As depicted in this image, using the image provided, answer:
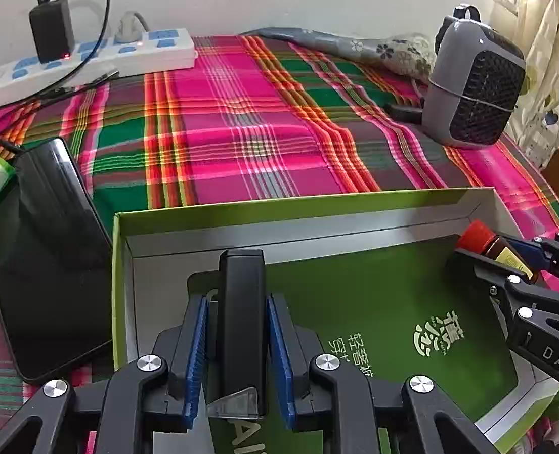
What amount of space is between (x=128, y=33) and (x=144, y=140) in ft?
0.55

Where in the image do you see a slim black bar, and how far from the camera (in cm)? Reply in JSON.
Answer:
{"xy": [242, 324], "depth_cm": 10.4}

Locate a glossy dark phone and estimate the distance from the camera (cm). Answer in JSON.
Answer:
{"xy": [47, 262], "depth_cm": 12.4}

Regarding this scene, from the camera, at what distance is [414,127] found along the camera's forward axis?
0.28 meters

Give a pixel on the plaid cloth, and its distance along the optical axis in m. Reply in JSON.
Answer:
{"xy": [234, 132], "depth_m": 0.215}

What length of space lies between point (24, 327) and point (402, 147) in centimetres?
29.5

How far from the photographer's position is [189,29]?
0.35 metres

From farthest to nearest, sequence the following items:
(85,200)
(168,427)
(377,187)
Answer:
(377,187), (85,200), (168,427)

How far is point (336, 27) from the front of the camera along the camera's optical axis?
405 mm

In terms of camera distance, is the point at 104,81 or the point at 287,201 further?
the point at 104,81

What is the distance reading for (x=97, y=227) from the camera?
143 millimetres

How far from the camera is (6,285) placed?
111mm

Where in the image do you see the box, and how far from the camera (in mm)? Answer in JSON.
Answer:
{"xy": [128, 233], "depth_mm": 120}

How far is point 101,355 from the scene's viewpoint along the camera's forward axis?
11.3 cm

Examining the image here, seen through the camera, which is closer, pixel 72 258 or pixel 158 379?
pixel 158 379

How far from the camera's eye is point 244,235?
5.69 inches

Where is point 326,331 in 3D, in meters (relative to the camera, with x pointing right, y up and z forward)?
(0.022, -0.048, 0.137)

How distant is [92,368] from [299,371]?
96mm

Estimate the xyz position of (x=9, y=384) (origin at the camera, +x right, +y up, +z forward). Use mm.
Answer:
(-123, -77, 90)

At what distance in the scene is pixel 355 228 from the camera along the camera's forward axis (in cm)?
16.8

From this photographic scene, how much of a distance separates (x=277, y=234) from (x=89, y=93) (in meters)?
0.23
